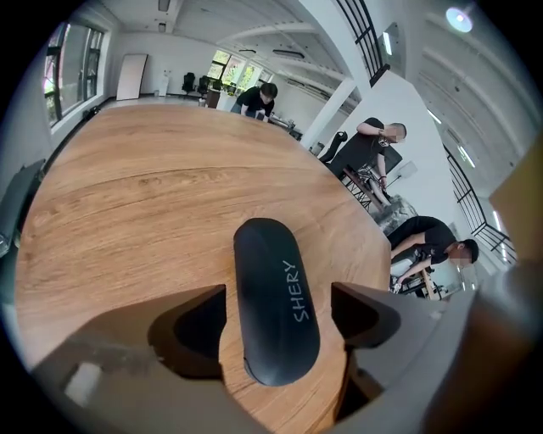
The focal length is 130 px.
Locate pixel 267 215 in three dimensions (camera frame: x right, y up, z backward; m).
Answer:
(-0.013, 0.008, -0.217)

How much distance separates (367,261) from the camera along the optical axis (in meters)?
0.297

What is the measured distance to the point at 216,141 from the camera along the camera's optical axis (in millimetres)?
286

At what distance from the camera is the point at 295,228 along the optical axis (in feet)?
0.761

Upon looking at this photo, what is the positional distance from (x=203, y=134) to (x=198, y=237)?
304 millimetres

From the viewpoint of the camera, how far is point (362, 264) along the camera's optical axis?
0.274 m

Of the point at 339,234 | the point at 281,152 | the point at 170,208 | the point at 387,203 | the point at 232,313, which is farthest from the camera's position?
the point at 387,203

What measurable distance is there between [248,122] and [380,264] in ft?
2.527

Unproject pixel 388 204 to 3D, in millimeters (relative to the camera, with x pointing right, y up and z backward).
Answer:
(1286, 179, -1186)

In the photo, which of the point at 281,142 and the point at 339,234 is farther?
the point at 281,142

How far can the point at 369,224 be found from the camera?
468 millimetres

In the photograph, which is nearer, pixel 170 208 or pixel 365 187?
pixel 170 208

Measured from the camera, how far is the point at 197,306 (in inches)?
2.42

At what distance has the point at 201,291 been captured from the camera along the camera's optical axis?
3.19 inches

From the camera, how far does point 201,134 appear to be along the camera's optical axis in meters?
0.276

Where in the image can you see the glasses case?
(271, 280)

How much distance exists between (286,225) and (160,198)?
20.0cm

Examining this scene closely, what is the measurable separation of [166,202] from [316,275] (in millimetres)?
247
